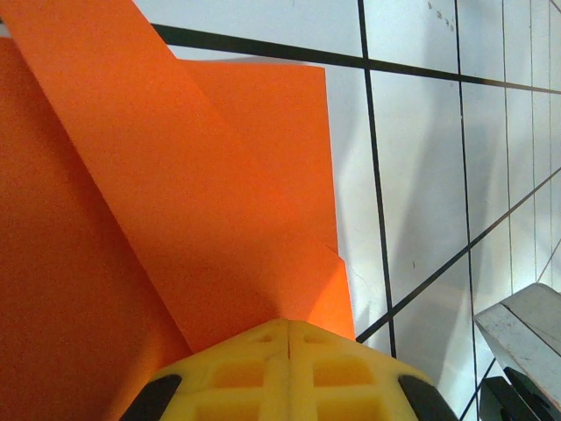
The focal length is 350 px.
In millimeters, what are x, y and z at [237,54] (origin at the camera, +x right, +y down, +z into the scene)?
(-11, -40, 87)

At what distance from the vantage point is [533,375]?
0.086m

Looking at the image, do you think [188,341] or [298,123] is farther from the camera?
[298,123]

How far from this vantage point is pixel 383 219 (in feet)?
0.455

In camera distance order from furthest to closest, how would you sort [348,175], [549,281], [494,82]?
[549,281]
[494,82]
[348,175]

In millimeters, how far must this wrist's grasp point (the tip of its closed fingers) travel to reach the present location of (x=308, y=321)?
9

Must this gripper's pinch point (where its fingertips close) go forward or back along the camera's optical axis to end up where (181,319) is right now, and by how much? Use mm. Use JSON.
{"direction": "back", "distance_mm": 21}

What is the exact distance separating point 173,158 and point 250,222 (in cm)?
2.4

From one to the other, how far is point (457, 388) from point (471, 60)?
0.196m

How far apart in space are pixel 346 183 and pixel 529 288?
64 mm

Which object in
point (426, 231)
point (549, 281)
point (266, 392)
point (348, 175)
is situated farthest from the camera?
point (549, 281)

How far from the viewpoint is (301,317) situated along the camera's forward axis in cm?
9.6

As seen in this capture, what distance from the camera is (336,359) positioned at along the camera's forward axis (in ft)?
0.233

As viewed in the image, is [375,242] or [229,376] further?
[375,242]

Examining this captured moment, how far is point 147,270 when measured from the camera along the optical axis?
6.8cm

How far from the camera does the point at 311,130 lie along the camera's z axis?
4.10 inches

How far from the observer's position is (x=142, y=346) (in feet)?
0.229

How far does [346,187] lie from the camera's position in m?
0.121

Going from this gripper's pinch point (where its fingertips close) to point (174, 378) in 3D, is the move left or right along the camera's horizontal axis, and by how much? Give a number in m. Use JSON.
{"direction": "left", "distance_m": 0.021}

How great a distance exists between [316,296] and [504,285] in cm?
24.3

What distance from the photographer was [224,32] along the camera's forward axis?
0.084 m

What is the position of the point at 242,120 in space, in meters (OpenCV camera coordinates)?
(-0.009, -0.023, 0.085)

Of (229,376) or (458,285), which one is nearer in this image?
(229,376)

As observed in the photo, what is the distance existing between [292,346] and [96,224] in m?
0.047

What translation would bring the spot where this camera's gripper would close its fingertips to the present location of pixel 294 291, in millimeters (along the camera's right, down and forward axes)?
(3, -13, 0)

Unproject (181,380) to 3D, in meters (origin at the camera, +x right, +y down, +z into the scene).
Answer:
(-0.018, 0.031, 0.063)

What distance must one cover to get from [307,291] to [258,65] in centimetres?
6.2
